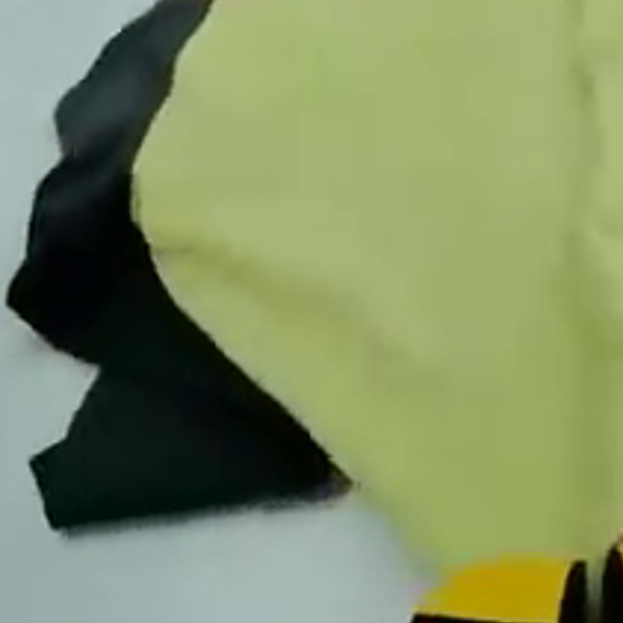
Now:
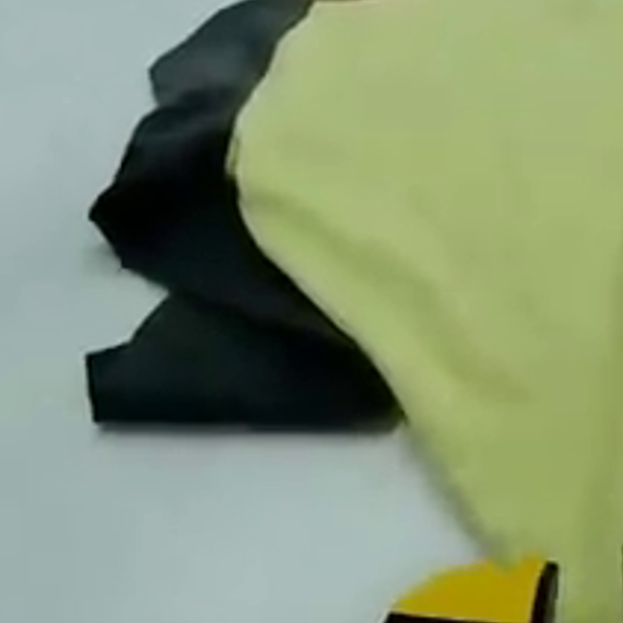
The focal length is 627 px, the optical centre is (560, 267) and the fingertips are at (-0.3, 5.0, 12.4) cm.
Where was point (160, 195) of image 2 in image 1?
[76, 262]
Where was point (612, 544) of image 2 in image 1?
[597, 551]
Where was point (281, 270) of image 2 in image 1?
[197, 324]
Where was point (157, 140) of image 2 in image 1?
[64, 199]
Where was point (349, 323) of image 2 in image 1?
[271, 372]
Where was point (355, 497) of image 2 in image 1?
[310, 565]
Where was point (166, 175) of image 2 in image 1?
[78, 239]
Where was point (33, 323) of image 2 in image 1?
out of view
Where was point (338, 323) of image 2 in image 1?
[257, 376]
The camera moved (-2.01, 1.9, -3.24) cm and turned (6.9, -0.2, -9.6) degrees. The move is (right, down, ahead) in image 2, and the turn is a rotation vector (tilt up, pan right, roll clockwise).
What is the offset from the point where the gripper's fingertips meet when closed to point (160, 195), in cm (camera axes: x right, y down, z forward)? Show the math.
Same point in image 1: (76, 262)
Lens distortion: too large to triangulate
Depth ≈ 21.6 cm
Right of the camera ≈ -16.3 cm
Down from the camera ≈ -2.9 cm
Offset = (right, down, depth) − fingertips = (-16.3, -2.9, 21.6) − (-0.3, 5.0, 12.4) = (-16.0, -7.9, 9.2) cm
If I closed now, would that point be between the fingertips? no
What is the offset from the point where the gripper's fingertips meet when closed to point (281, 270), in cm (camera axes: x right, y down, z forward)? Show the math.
Same point in image 1: (197, 324)
Lens distortion: too large to triangulate
Depth ≈ 21.2 cm
Right of the camera ≈ -10.1 cm
Down from the camera ≈ 0.1 cm
Offset = (right, down, depth) − fingertips = (-10.1, 0.1, 21.2) − (-0.3, 5.0, 12.4) = (-9.8, -4.9, 8.8) cm
If I closed now, would that point be between the fingertips? no
